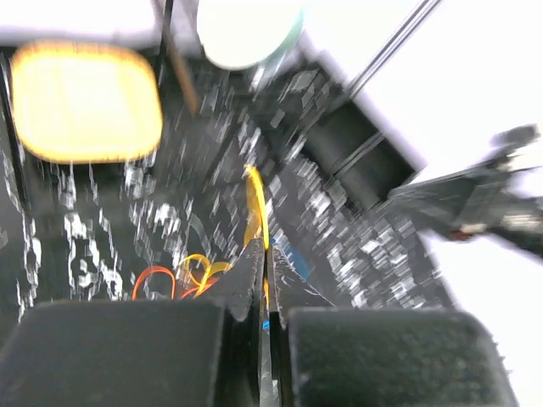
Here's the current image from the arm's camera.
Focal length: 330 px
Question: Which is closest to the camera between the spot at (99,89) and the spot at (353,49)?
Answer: spot at (99,89)

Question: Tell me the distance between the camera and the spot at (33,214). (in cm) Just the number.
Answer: 47.8

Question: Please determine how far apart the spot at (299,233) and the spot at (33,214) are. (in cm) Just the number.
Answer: 44.1

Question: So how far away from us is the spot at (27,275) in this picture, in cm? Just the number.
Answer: 44.5

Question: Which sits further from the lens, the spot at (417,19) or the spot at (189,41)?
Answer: spot at (417,19)

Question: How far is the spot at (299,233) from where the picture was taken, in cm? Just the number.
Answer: 65.6

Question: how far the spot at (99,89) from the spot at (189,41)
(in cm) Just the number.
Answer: 18.7

